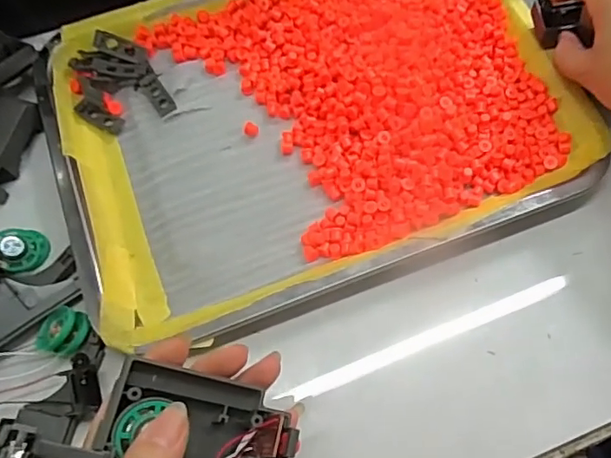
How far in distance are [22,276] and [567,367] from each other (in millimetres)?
352

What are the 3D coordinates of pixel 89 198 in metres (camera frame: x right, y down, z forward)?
(-0.140, -0.019, 0.378)

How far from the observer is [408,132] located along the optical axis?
1.165 ft

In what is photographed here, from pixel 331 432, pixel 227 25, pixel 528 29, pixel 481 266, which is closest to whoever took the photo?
pixel 331 432

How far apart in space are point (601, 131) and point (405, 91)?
0.441 feet

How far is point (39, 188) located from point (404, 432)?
0.30 meters

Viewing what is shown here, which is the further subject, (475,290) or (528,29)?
(528,29)

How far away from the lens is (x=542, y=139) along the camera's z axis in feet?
1.18

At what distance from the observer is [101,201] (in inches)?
14.98

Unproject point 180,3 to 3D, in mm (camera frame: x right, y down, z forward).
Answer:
(-92, -169, 440)

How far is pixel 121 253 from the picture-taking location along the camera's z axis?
1.197ft

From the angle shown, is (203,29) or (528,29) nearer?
(528,29)

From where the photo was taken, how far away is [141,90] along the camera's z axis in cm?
41.7

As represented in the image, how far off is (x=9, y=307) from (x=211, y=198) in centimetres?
13.7

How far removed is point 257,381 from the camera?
9.80 inches

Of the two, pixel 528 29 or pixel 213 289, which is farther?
pixel 528 29

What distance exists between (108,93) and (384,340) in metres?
0.27

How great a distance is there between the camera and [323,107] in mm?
386

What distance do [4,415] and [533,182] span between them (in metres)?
0.35

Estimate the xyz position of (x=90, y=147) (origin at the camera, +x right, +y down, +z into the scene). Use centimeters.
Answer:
(-14.7, -5.5, 40.1)

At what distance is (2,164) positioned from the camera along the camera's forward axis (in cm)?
39.0

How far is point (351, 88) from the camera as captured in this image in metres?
0.38

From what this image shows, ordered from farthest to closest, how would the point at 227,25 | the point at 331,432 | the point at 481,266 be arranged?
1. the point at 227,25
2. the point at 481,266
3. the point at 331,432
